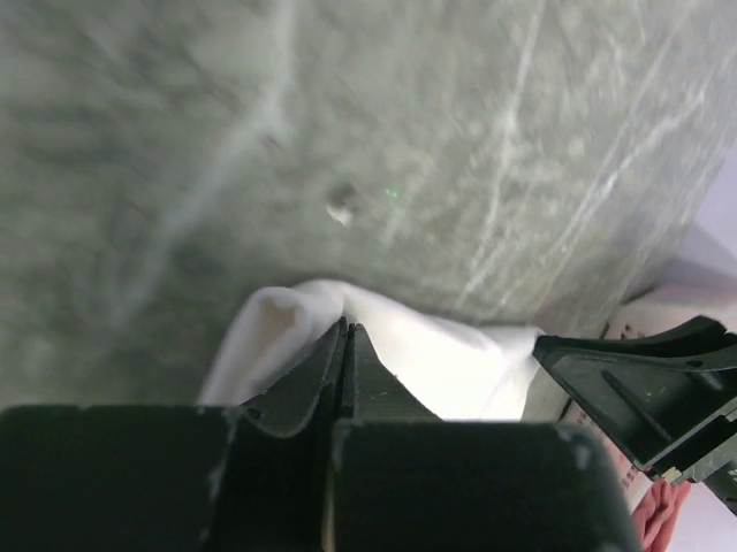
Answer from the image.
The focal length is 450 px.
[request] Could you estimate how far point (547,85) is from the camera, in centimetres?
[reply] 19.2 centimetres.
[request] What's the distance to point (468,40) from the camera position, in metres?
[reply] 0.148 metres.
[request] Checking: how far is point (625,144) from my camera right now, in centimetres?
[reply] 28.7 centimetres.
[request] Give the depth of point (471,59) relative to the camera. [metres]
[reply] 0.152 metres.
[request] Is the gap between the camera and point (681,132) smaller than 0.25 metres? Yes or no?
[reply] No.
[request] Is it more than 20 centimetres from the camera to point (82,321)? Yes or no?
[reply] No.
